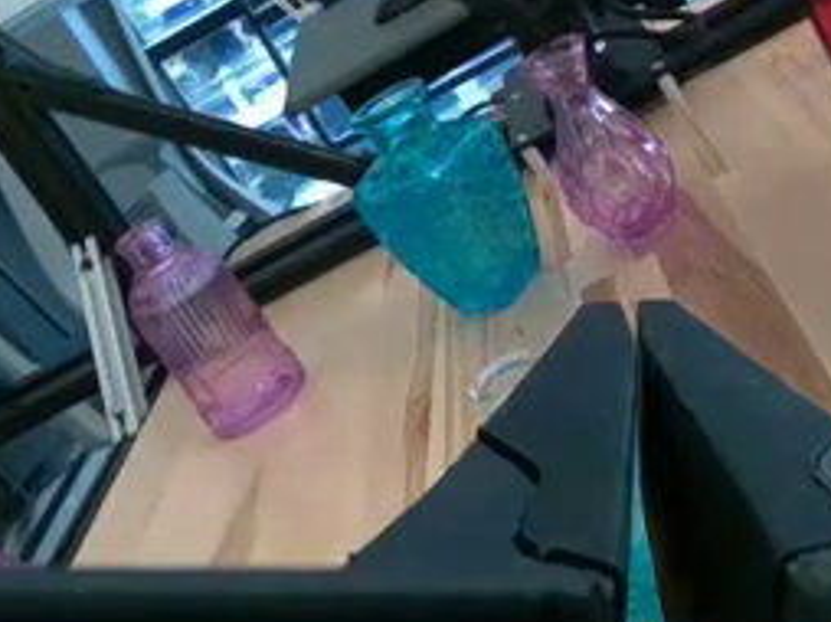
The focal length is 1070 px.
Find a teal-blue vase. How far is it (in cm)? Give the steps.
Location: (440, 191)
Opposite edges: (367, 103), (526, 286)
Size in the image = √((526 − 367)² + (286 − 103)²) = 242 px
Actual size ≈ 13.3 cm
Distance = focal length × actual size / size in the image = 1070 × 13.3 / 242 = 58.8 cm
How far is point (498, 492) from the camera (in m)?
0.066
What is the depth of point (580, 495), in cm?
6.5
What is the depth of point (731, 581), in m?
0.070
